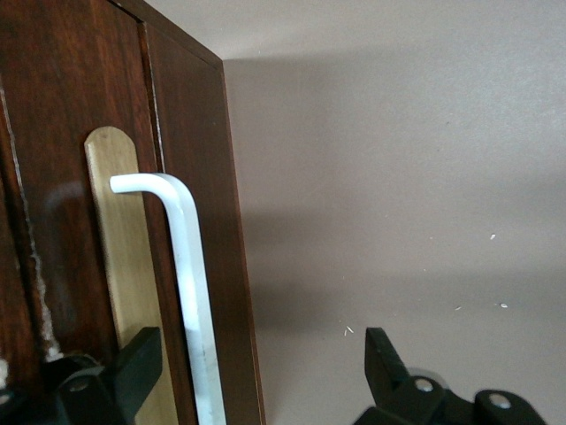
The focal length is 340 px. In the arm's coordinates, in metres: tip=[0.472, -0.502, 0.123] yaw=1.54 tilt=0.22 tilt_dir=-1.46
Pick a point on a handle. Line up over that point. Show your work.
Handle: at (190, 293)
Where the gripper would land: (307, 270)
Gap right in the image ≈ -0.025 m
Gap up in the image ≈ 0.033 m (measured parallel to the ground, though from here the point appears below the landing spot)
Image right, in the arm's axes = (cos(yaw), sin(yaw)) = (cos(1.54), sin(1.54)) = (0.031, 1.000)
Image up, in the arm's axes = (-sin(yaw), cos(yaw)) = (-1.000, 0.031)
Move = gap right × image right + gap up × image up = -0.025 × (0.031, 1.000) + 0.033 × (-1.000, 0.031) = (-0.034, -0.024) m
Target = tip + move = (0.472, -0.502) + (-0.034, -0.024) = (0.438, -0.526) m
Distance to move = √((-0.034)² + (-0.024)²) = 0.042 m
Lined up before moving (within 0.02 m)? 0.042 ≥ 0.02, so no
